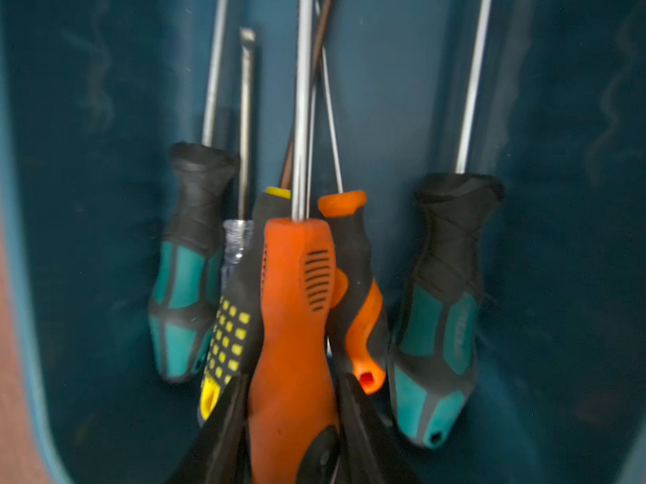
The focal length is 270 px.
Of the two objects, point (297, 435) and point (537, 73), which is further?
point (537, 73)

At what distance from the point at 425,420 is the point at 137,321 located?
124 mm

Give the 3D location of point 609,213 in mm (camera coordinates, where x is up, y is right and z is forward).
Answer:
(7, 74, 79)

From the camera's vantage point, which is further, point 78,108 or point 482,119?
point 482,119

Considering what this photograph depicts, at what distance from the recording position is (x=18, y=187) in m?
0.065

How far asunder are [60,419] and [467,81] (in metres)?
0.182

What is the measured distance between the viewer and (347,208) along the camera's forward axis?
4.09 inches

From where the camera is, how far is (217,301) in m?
0.111

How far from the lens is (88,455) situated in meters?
0.089

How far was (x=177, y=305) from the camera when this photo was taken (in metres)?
0.104

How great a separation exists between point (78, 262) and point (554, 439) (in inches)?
6.19

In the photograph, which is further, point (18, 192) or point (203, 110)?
point (203, 110)

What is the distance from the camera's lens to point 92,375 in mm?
94

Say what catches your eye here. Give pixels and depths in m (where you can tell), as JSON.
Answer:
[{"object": "orange-handled screwdriver", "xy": [292, 334]}, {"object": "shallow teal-blue plastic storage box", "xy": [88, 209], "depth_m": 0.085}]

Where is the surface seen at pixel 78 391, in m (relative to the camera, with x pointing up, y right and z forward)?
(-0.049, -0.087, 0.089)

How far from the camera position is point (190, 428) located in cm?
11.9

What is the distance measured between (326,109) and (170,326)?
0.104 m

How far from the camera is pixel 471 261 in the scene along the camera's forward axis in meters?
0.102
